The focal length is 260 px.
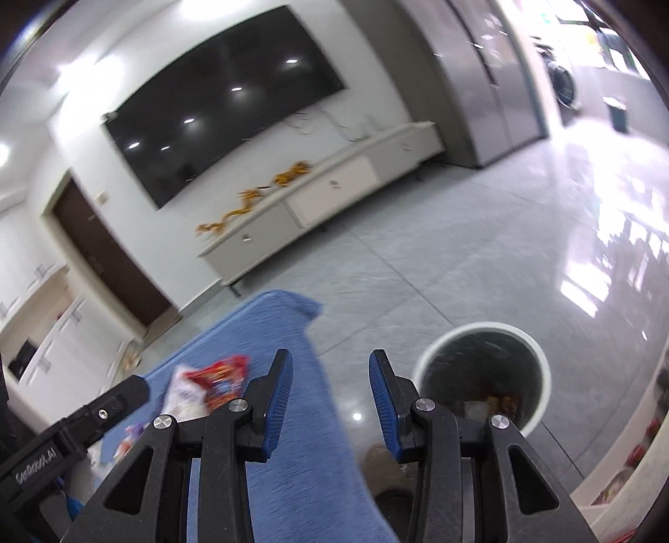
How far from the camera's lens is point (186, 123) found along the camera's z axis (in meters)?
1.189

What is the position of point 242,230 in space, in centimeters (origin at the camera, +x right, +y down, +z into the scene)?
(-53.2, -36.3, 145.9)

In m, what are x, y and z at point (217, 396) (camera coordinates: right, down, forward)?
(-0.137, 0.128, 0.273)

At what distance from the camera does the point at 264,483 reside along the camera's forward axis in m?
0.198

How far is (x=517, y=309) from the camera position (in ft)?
2.131

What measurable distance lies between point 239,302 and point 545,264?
165.6 centimetres

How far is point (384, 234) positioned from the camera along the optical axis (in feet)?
4.372

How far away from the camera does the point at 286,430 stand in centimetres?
23.8

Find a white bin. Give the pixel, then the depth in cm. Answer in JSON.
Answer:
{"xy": [480, 375], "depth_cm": 47.0}

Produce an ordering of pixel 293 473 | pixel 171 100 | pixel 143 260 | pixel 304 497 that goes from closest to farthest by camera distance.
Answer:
1. pixel 304 497
2. pixel 293 473
3. pixel 171 100
4. pixel 143 260

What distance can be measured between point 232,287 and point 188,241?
0.505 m

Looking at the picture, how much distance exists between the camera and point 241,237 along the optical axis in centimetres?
147.7

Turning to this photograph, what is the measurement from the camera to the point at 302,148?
5.065 ft

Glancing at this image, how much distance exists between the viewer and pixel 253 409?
3.01 inches

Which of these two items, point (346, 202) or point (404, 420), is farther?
point (346, 202)

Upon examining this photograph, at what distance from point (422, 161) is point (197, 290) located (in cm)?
210.3

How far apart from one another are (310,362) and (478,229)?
1008 mm

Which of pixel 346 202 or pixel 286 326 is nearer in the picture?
pixel 286 326
